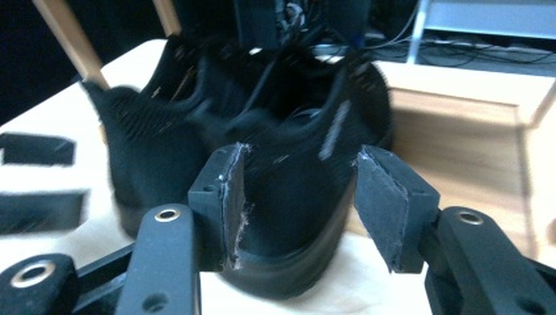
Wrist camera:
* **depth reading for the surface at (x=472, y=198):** 23 centimetres
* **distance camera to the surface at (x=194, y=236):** 6 centimetres
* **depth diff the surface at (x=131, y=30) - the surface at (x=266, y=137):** 102 centimetres
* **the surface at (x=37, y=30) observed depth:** 84 centimetres
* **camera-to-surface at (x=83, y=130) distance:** 37 centimetres
